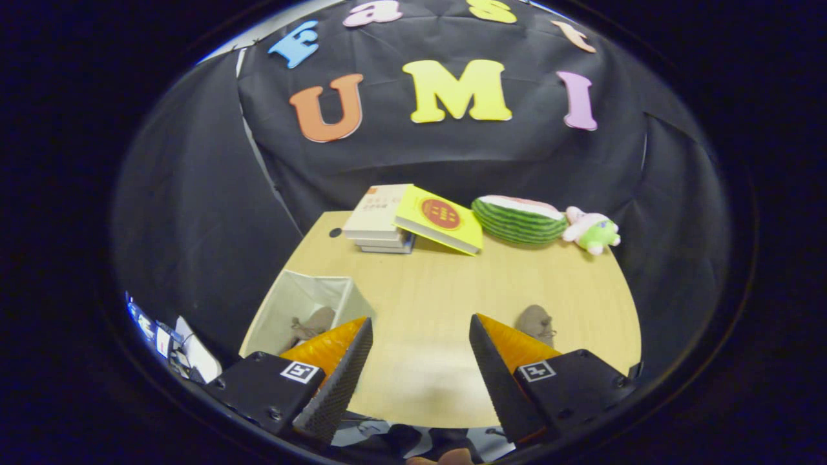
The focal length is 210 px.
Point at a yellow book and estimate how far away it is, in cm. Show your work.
Pixel: (439, 219)
Endpoints: (399, 203), (482, 239)
Span in pixels = √((482 − 399)² + (239 − 203)²) = 90 px
Actual span ≈ 26.4 cm
Depth = focal length × actual span / span in pixels = 210 × 26.4 / 90 = 61.6 cm
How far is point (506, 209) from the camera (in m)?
0.542
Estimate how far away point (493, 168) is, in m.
0.717
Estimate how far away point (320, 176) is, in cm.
84.1
